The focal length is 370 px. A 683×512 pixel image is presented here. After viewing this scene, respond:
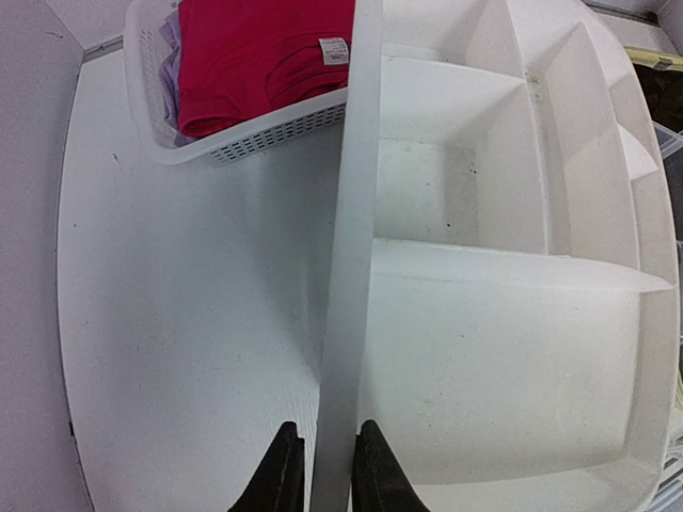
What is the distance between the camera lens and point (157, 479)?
30.9 cm

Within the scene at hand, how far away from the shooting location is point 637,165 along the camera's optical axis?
143mm

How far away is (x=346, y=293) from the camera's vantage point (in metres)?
0.09

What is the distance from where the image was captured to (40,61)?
1.105ft

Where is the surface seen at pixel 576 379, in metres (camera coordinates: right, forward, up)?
(0.118, 0.141, -0.062)

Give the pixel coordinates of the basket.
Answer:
(268, 132)

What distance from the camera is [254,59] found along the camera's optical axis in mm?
312

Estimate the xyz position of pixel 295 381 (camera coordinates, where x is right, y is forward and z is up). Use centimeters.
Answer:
(-3.6, 33.0, -12.4)

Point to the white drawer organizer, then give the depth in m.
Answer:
[347, 268], 0.087 m

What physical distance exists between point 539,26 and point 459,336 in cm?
16.5

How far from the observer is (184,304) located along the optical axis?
345 mm

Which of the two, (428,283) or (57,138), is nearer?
(428,283)

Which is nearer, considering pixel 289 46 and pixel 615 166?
pixel 615 166

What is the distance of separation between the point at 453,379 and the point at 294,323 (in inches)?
8.51

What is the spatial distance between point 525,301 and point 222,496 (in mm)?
344

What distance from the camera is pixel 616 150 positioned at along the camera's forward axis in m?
0.14

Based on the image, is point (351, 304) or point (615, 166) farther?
point (615, 166)

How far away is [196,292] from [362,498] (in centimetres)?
31.4

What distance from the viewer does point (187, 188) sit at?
0.37 metres
